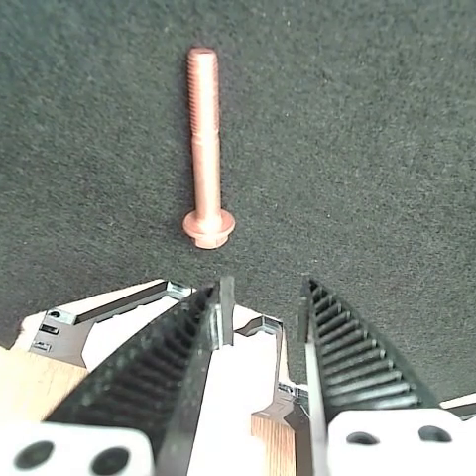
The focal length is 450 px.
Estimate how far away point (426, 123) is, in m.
0.155
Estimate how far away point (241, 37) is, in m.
0.141
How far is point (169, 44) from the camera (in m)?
0.144
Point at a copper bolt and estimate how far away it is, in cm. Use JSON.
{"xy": [204, 149], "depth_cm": 15.7}
